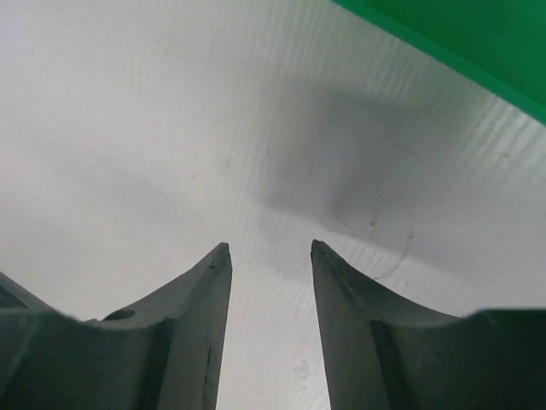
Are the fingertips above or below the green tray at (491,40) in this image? Below.
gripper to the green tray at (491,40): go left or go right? Right.
